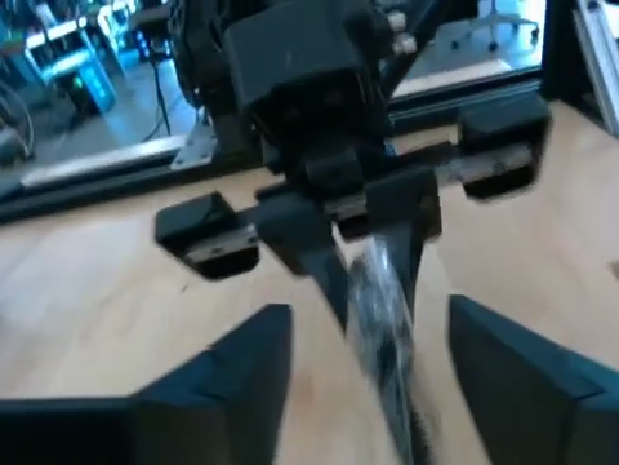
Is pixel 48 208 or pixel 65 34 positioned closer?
pixel 48 208

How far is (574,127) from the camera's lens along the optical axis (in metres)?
0.382

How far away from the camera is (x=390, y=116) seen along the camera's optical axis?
0.462m

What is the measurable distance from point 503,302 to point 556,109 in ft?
0.924

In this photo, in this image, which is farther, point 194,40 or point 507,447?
point 194,40

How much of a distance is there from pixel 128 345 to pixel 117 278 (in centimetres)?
9.2

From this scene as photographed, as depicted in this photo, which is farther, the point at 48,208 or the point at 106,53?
the point at 106,53

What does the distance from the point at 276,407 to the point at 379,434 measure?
5.26 inches

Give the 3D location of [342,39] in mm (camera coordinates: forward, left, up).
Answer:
(147, -12, 68)

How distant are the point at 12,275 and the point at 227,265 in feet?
1.074

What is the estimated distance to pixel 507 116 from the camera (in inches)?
6.45

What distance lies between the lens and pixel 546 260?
25.9cm

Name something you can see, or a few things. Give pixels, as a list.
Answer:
- packet (379, 324)

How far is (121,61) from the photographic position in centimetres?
476.0

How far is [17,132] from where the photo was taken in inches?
160.90

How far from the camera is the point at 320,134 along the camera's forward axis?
18.0cm

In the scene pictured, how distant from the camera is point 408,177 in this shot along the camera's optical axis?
0.562 ft

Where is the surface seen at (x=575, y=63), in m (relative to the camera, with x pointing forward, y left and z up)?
(0.401, -0.264, 0.167)
